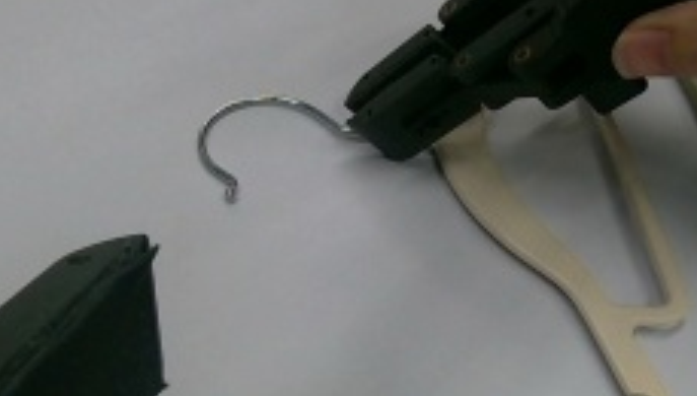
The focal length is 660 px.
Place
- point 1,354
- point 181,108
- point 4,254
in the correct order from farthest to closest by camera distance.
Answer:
1. point 181,108
2. point 4,254
3. point 1,354

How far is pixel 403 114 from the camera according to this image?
0.21 metres

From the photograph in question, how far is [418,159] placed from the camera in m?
0.23

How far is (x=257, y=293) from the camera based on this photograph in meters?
0.18

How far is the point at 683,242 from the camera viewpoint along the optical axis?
22.0 cm

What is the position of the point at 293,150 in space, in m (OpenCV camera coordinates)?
(-0.019, -0.016, 0.229)

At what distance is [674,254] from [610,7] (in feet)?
0.30

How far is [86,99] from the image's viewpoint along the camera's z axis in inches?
9.25

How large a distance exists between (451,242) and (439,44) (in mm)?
65

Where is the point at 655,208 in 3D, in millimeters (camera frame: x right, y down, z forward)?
(109, 4, 229)

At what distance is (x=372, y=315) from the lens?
0.18m

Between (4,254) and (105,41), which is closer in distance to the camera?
(4,254)

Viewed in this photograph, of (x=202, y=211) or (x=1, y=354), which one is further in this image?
(x=202, y=211)

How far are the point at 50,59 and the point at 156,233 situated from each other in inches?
3.75

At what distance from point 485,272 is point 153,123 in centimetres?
12.2

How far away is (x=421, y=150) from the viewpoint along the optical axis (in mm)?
223

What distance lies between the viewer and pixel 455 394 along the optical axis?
17.0 cm

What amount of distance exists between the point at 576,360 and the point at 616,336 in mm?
14

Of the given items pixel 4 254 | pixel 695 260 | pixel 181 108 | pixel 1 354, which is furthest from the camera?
pixel 181 108

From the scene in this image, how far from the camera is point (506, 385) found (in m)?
0.17

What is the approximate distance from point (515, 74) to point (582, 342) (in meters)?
0.08

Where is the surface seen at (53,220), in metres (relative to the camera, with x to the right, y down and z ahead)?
(-0.086, 0.007, 0.196)
